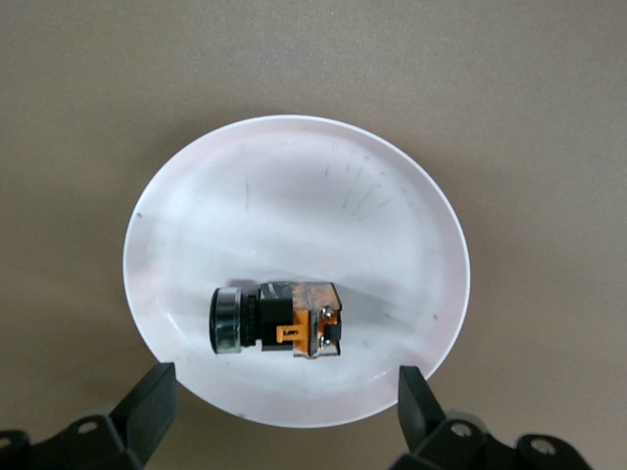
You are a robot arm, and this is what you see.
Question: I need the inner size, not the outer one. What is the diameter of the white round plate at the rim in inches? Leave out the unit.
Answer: 7

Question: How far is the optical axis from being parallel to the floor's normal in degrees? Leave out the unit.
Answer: 20

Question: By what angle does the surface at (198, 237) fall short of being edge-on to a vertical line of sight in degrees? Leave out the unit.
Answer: 84

